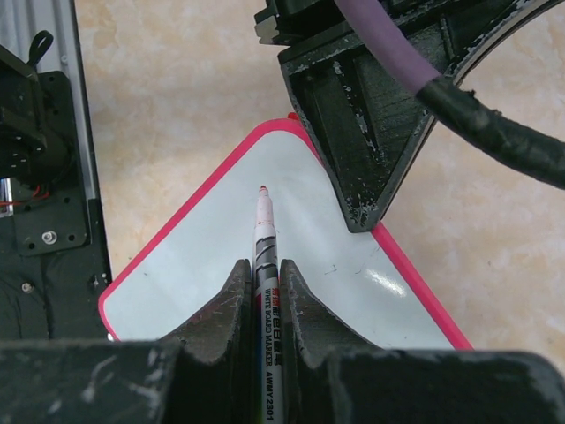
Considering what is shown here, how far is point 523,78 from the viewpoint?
45.9cm

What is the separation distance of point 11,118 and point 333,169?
0.25 metres

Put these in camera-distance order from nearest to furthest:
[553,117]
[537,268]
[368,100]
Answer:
[368,100] → [537,268] → [553,117]

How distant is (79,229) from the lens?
387 millimetres

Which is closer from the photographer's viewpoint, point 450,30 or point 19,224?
point 450,30

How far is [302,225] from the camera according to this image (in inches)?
7.97

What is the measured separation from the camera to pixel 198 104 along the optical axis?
1.412 ft

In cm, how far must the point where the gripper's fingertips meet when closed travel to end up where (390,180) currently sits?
6.2

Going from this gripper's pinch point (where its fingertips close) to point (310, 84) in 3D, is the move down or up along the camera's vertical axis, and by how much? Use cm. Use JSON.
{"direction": "up", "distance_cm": 7.4}

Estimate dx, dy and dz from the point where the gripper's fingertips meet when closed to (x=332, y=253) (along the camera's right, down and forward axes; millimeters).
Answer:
(31, 0, 50)

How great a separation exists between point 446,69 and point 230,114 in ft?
1.08

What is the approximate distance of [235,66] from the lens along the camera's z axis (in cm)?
44.1

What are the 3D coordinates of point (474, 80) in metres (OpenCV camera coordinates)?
(0.229, -0.157, 0.455)

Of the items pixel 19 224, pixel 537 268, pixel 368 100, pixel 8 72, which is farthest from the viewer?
pixel 537 268

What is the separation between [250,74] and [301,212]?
0.29m

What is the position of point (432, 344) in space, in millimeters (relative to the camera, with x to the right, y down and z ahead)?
(74, 66, 188)

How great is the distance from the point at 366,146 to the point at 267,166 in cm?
6.1

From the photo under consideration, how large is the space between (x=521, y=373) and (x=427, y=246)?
1.330 ft

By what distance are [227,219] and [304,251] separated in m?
0.05

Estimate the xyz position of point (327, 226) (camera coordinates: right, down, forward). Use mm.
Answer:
(23, 7, 195)

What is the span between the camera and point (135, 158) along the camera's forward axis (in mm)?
415

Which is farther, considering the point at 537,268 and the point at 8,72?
the point at 537,268

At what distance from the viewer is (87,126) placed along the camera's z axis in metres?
0.42

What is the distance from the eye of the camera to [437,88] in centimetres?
9.0

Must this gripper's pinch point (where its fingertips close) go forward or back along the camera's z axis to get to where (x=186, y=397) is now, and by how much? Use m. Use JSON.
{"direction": "back", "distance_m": 0.114}

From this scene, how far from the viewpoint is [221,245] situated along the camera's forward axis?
0.766ft

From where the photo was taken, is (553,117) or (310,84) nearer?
(310,84)
